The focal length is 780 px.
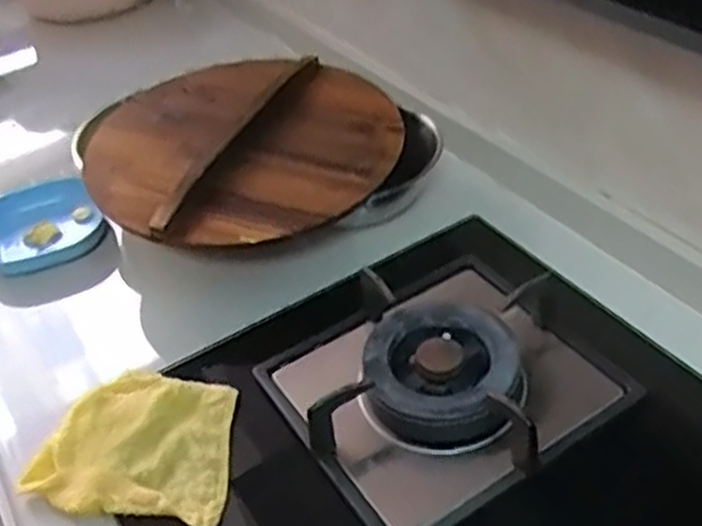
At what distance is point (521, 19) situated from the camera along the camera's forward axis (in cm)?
77.5

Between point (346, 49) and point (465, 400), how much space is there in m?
0.577

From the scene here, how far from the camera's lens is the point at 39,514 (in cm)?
62.3

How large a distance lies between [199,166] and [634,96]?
41.1cm

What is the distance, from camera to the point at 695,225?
688mm

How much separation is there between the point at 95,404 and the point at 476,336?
0.322 m

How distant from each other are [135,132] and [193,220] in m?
0.165

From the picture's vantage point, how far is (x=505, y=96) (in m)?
0.856

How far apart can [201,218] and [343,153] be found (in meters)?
0.172

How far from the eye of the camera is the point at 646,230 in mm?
739

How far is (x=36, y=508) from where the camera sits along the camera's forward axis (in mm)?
625

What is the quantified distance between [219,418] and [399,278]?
238mm

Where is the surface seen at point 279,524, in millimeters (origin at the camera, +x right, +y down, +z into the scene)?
(-146, 534, 1597)

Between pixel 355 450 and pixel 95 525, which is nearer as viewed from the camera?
pixel 95 525

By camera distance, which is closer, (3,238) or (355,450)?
(355,450)

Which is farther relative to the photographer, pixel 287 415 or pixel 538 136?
pixel 538 136

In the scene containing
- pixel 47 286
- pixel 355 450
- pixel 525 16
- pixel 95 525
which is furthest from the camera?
pixel 47 286

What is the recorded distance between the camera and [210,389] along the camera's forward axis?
676 mm

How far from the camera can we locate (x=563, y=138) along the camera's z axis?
78.4 centimetres

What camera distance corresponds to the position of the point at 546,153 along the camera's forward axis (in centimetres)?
81.4

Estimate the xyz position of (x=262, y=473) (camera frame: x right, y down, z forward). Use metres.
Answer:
(-0.177, 0.423, 1.572)

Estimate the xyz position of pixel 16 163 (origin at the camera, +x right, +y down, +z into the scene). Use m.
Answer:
(-0.891, -0.264, 2.095)

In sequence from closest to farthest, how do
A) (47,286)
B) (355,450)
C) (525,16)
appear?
(355,450) < (525,16) < (47,286)
